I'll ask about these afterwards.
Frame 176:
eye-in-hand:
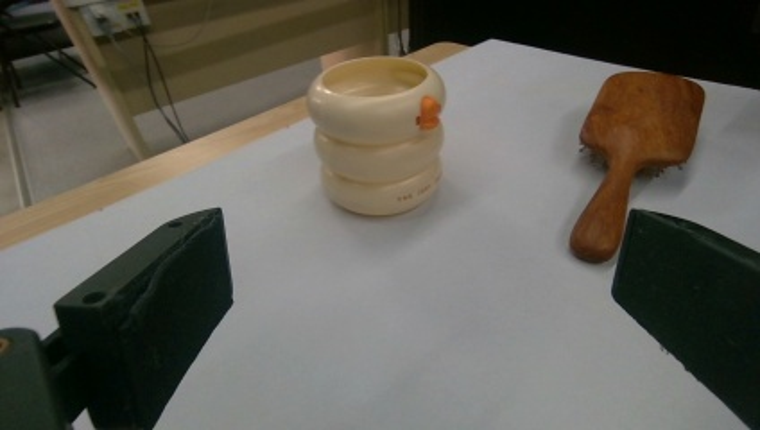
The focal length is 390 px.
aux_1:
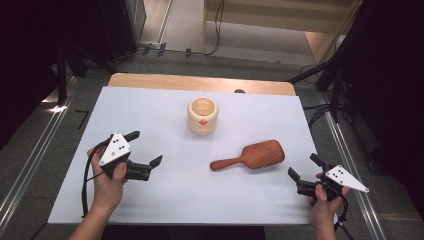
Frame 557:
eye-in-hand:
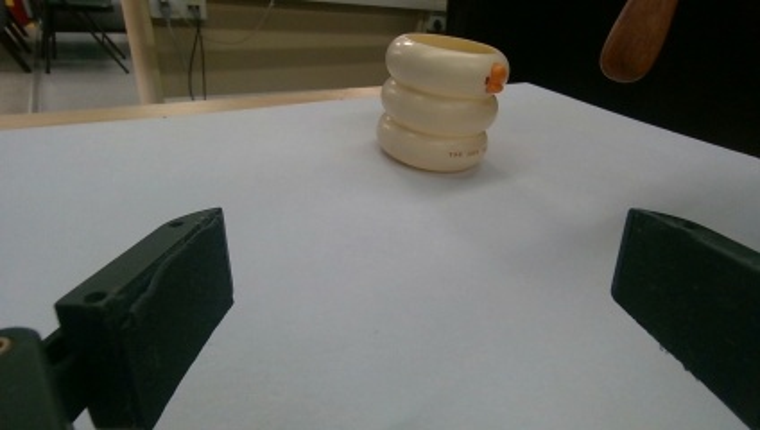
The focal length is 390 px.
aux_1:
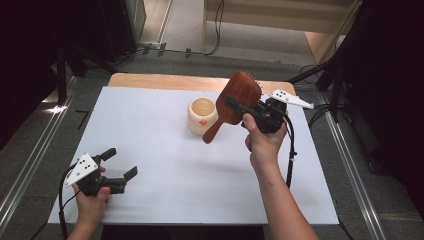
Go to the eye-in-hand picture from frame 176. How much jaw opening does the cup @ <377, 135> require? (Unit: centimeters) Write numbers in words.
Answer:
ten centimetres
